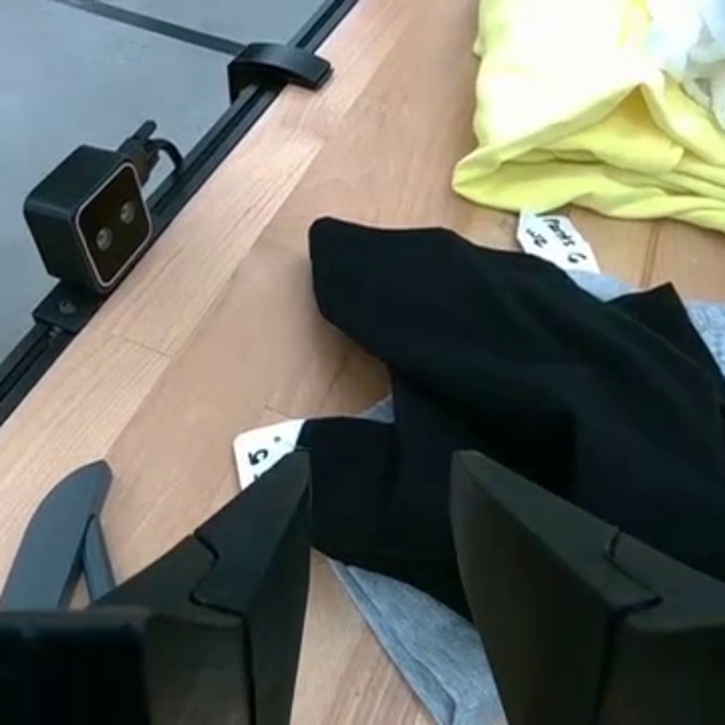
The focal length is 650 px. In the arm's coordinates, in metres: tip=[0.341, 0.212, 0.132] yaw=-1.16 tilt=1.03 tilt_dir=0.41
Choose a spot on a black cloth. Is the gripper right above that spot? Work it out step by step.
Black cloth: at (576, 403)
Where the gripper would land: (342, 677)
Gap right in the picture ≈ 0.079 m
Gap up in the picture ≈ 0.076 m
Picture right, in the arm's axes = (cos(yaw), sin(yaw)) = (cos(-1.16), sin(-1.16)) = (0.399, -0.917)
Picture up, in the arm's axes = (-sin(yaw), cos(yaw)) = (0.917, 0.399)
Move = gap right * picture right + gap up * picture up = 0.079 * (0.399, -0.917) + 0.076 * (0.917, 0.399) = (0.101, -0.042) m
New position = tip + move = (0.341, 0.212) + (0.101, -0.042) = (0.442, 0.170) m
Length of the move = sqrt(0.101^2 + (-0.042)^2) = 0.109 m
Lined up (within 0.02 m)? 0.109 >= 0.02, so no
